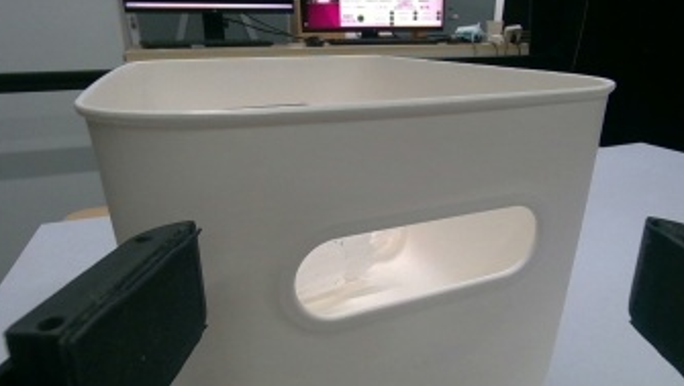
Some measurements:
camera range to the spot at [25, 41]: 1.159 meters
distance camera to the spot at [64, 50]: 1.192 meters
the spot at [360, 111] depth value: 0.111 meters
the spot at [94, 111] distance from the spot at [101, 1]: 1.311 meters
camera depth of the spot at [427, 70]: 0.279 meters
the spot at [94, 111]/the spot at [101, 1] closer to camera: the spot at [94, 111]
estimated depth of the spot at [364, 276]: 0.306 meters
